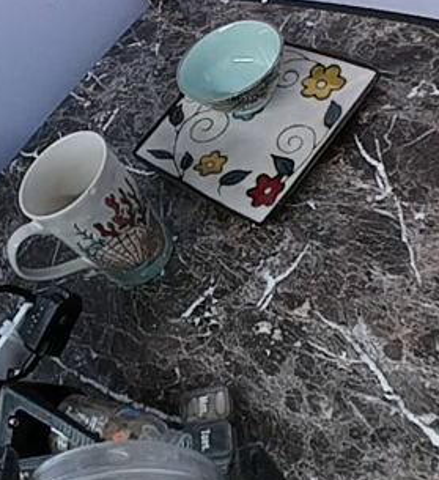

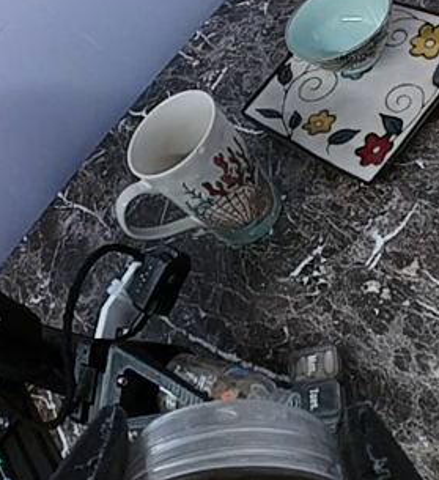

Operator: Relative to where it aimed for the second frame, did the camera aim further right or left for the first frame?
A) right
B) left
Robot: A) right
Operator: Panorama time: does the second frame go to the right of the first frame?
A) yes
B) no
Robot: B) no
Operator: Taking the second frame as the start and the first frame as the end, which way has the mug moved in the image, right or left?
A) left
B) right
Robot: A) left
